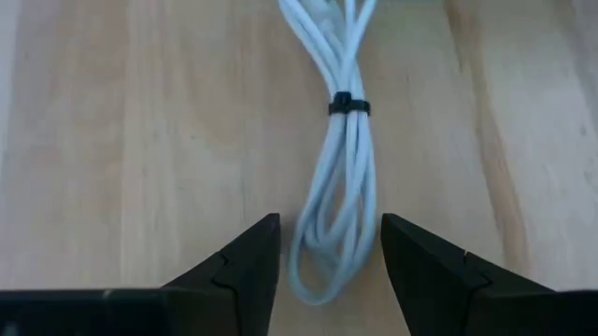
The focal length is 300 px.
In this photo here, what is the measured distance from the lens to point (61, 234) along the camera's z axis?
0.366ft

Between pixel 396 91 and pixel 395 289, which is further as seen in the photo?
pixel 396 91

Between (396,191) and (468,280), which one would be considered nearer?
(468,280)

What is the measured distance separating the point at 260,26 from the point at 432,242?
0.110 meters

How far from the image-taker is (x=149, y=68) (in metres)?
0.127

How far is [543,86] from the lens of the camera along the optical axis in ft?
0.410

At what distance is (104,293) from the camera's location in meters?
0.036

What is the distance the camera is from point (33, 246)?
0.111m

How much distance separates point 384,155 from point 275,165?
0.043 metres

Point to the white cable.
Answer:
[338, 140]

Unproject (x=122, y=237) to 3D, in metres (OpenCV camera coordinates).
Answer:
(-0.066, 0.025, 0.111)

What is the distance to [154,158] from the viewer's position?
118 millimetres

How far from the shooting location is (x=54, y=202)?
11.4cm

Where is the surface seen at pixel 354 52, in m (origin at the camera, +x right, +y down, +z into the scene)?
(0.021, -0.046, 0.118)

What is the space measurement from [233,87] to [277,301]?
0.085 meters

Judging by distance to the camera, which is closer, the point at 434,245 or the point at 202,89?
the point at 434,245

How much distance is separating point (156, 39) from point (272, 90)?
0.056m

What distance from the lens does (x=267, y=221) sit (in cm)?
9.7
